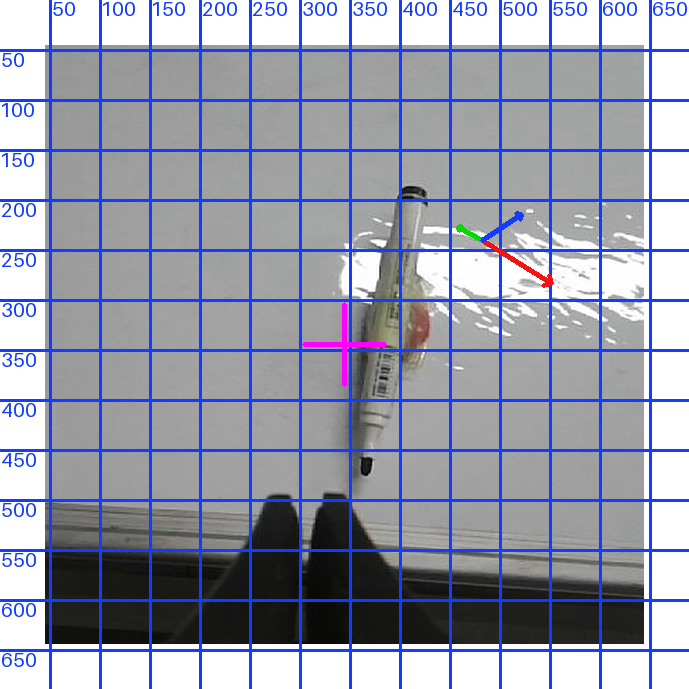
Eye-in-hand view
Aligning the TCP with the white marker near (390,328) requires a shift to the right.
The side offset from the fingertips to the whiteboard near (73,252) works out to 11.0 cm to the left.
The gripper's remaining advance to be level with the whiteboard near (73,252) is 23.1 cm.
